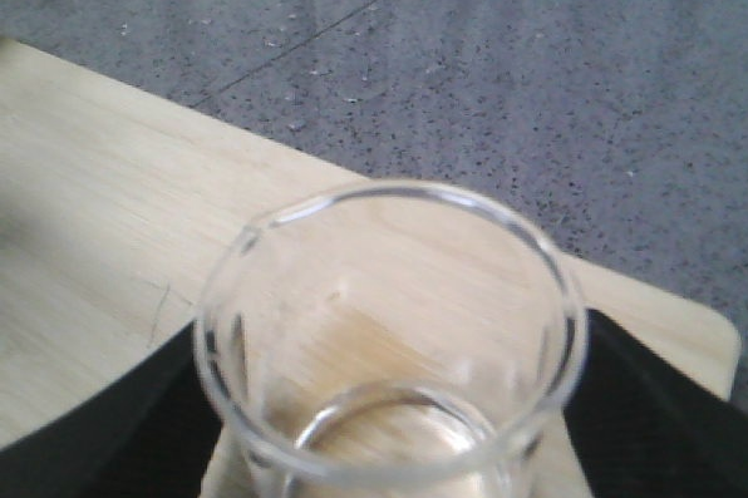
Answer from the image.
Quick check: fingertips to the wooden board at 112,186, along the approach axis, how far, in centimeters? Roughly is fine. 8 centimeters.
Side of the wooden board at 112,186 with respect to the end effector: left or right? Left.
